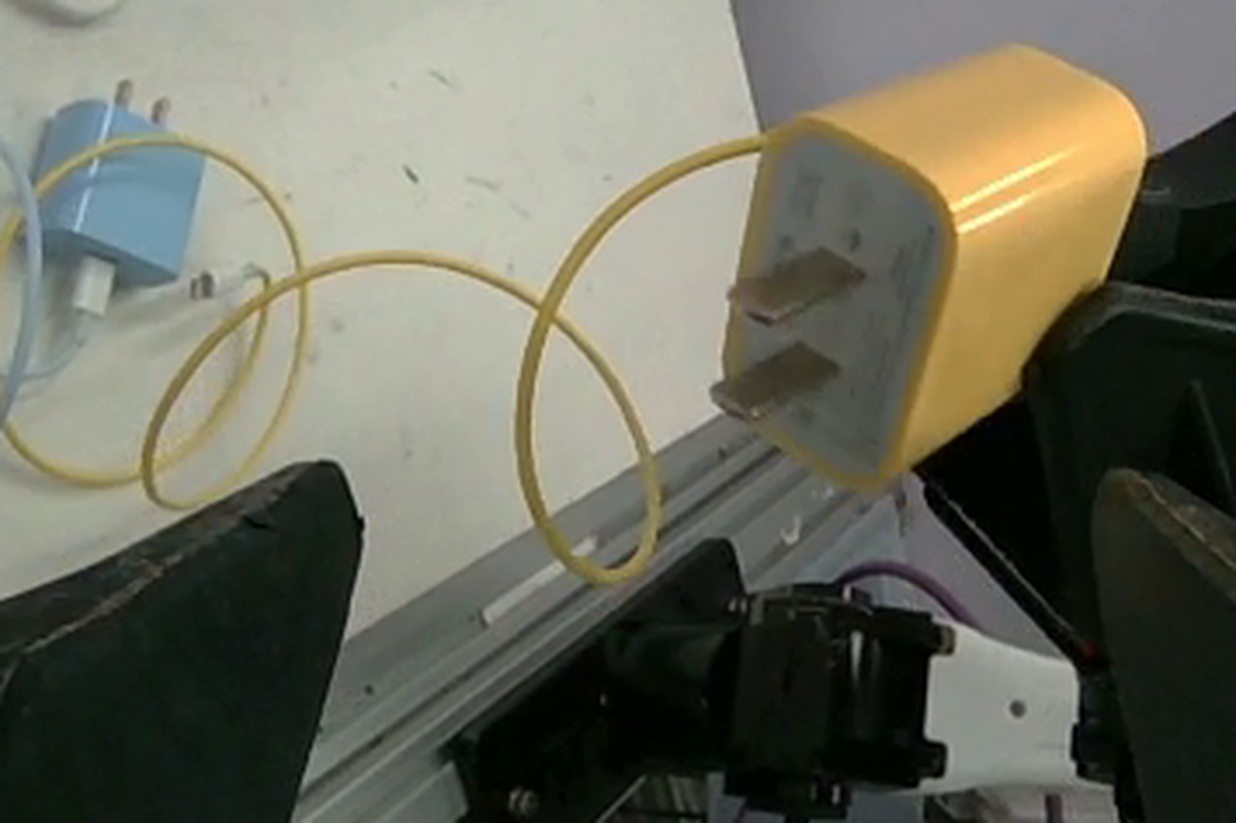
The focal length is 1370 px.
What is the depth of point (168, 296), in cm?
43.5
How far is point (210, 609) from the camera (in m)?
0.113
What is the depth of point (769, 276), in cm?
14.9
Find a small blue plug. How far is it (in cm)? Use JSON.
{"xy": [119, 213], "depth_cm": 39.3}
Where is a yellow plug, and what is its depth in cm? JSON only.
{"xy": [939, 213], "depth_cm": 13.8}
